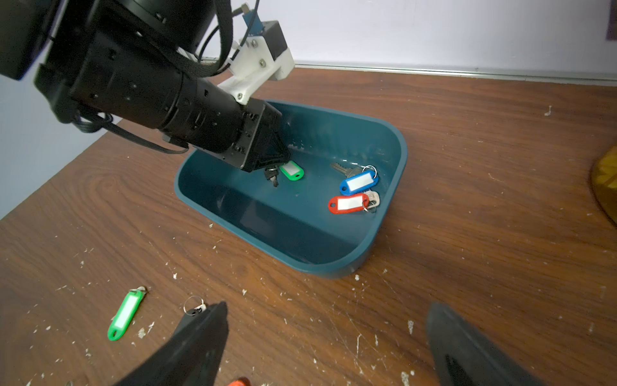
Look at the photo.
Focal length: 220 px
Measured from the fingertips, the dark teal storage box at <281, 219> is 19 cm away.
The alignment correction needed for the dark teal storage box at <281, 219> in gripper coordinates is 5 cm to the left and 6 cm down.
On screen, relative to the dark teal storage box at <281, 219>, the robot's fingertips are lower.
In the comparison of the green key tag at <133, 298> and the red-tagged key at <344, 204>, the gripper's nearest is the red-tagged key.
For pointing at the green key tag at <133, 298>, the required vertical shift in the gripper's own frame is down.
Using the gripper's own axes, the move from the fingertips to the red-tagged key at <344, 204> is 3 cm to the right, 4 cm down and 16 cm forward.
